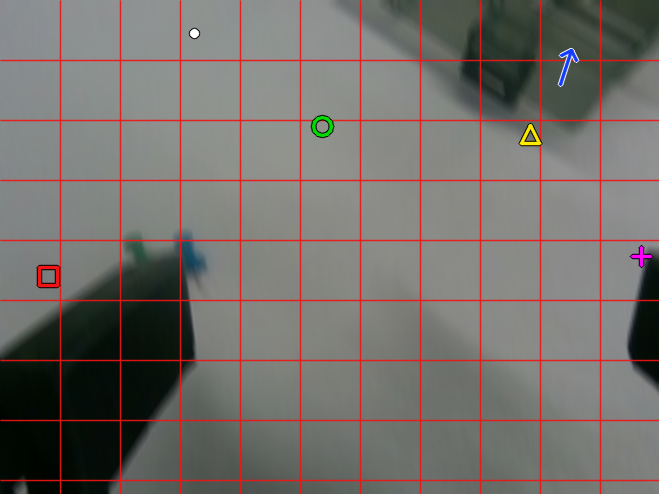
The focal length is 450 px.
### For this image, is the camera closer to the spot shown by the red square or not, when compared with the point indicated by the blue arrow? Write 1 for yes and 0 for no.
0

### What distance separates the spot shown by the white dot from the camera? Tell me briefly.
Roughly 210 millimeters.

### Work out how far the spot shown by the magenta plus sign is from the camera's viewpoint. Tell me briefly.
Roughly 152 millimeters from the viewpoint.

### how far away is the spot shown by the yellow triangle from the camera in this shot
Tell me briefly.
Roughly 173 millimeters.

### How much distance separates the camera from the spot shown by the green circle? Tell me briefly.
185 millimeters from the camera.

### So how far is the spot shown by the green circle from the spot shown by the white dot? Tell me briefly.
The distance is about 80 millimeters.

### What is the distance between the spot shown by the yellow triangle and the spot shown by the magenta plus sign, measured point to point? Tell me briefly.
My estimate is 62 millimeters.

